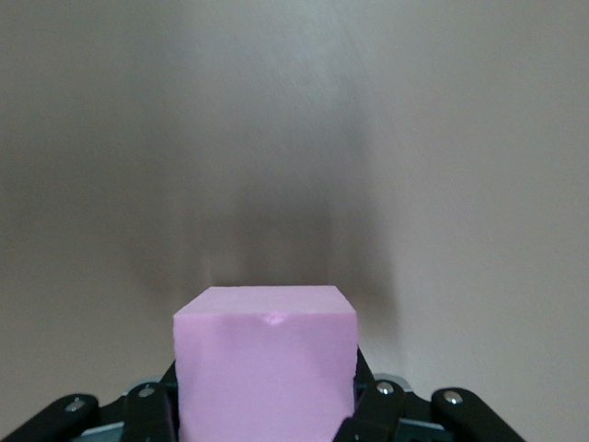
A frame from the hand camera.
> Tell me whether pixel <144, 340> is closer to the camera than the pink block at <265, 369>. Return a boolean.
false
